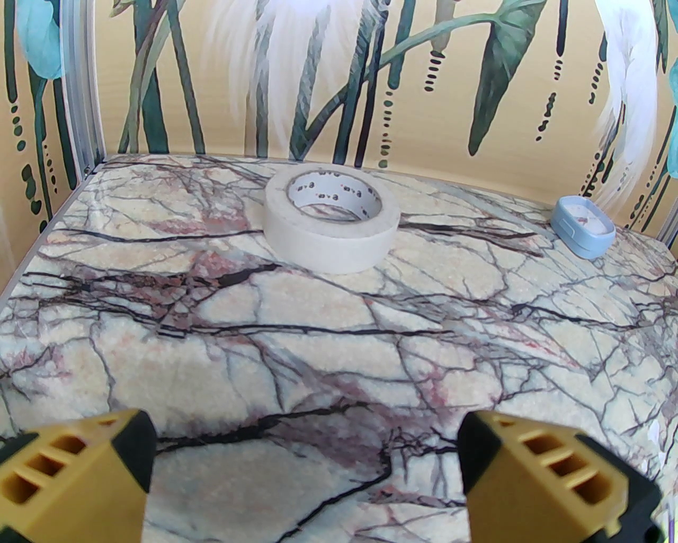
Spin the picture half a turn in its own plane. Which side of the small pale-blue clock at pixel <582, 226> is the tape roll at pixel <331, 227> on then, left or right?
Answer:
Right.
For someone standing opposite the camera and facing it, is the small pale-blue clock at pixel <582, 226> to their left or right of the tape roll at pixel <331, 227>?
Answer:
Left.
